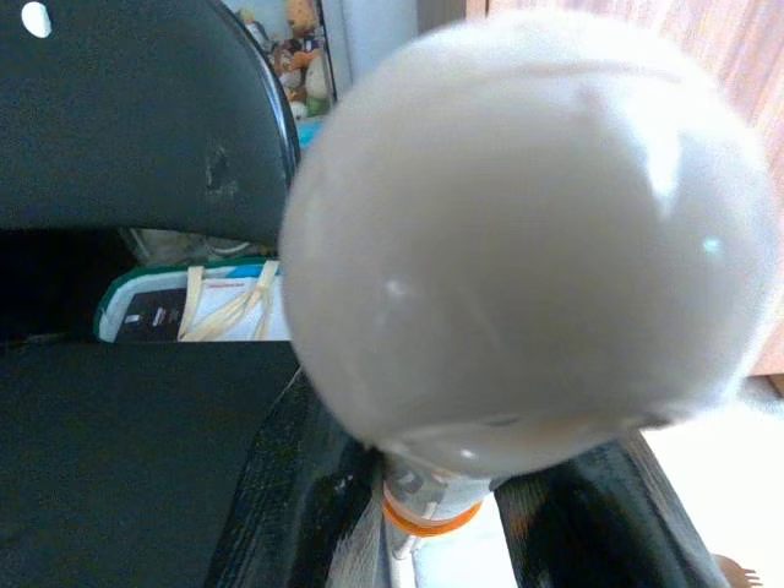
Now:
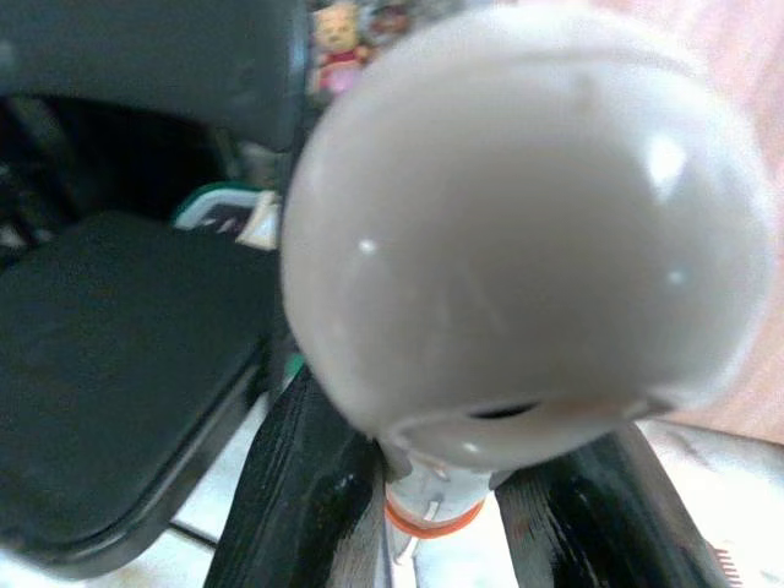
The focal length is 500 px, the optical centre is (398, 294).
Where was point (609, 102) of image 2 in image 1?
moved
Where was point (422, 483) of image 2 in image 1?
moved
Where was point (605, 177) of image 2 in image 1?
moved
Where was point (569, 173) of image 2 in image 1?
moved
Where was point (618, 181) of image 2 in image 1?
moved
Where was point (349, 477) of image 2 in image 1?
on the gripper
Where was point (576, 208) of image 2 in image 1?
moved
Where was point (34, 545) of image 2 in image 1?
out of view
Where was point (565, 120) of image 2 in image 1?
moved
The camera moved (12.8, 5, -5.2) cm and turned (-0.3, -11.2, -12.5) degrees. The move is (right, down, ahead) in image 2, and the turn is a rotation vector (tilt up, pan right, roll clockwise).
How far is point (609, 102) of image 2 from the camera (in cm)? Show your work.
Same point in image 1: it moved, so can't triangulate
Depth ≈ 6.9 cm
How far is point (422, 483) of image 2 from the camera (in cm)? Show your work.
Same point in image 1: it moved, so can't triangulate
Depth ≈ 8.0 cm
